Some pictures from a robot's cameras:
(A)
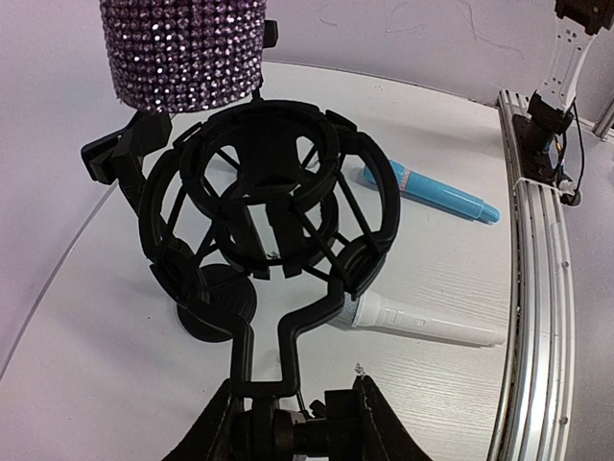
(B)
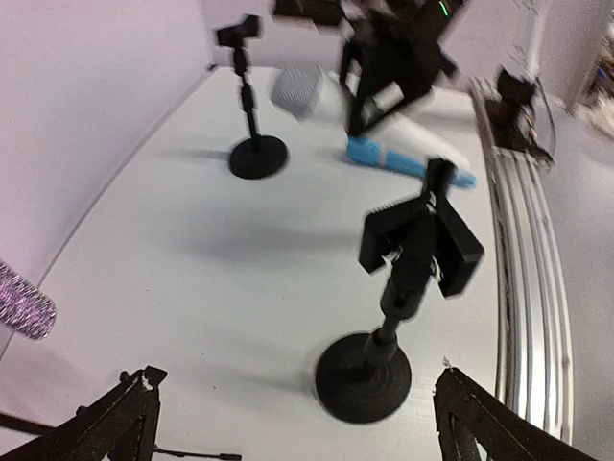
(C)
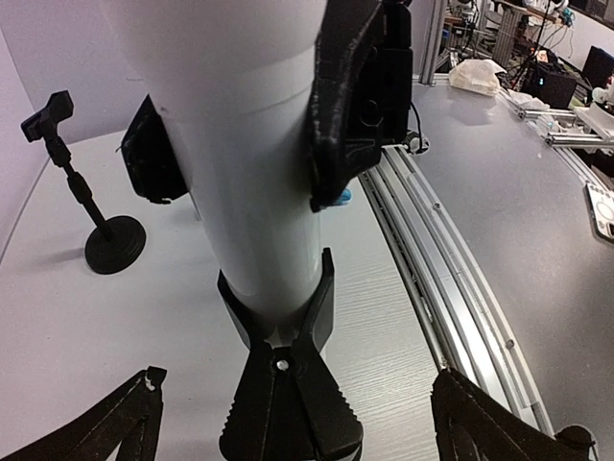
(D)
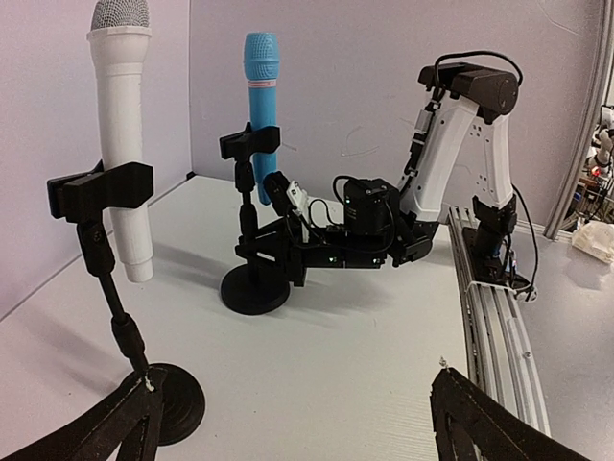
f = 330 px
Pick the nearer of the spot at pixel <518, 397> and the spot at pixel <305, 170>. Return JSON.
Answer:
{"answer": "spot at pixel <518, 397>"}
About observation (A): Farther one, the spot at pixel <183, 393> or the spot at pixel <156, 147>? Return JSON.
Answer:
{"answer": "spot at pixel <183, 393>"}
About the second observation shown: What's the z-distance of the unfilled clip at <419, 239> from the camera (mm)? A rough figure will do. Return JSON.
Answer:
{"answer_mm": 127}
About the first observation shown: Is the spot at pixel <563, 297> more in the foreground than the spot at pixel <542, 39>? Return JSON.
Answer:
{"answer": true}
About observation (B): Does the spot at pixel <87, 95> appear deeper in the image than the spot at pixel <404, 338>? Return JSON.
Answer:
{"answer": true}
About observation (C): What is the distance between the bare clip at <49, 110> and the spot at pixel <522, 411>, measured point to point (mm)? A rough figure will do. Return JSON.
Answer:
{"answer_mm": 655}
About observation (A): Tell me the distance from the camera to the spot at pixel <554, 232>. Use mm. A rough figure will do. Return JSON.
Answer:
{"answer_mm": 435}
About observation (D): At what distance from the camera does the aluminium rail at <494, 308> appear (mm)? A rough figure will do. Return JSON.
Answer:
{"answer_mm": 482}
